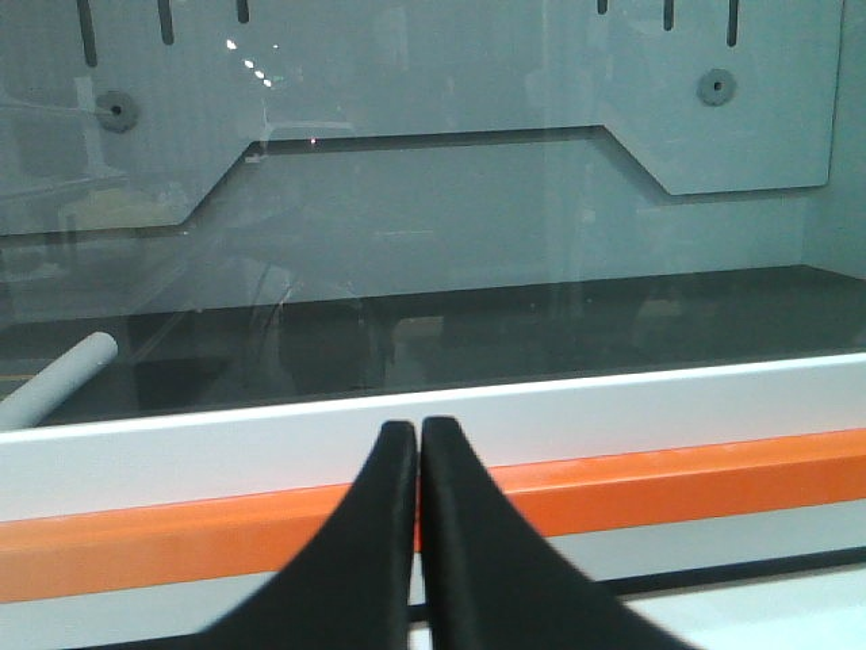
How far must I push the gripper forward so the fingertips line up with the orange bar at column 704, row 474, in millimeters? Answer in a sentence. To be level with the orange bar at column 704, row 474, the gripper must still advance 135 mm.
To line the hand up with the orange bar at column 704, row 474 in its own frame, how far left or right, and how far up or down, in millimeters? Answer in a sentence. To line the gripper up with the orange bar at column 704, row 474 in its own frame, it should move 125 mm to the right and 105 mm down.
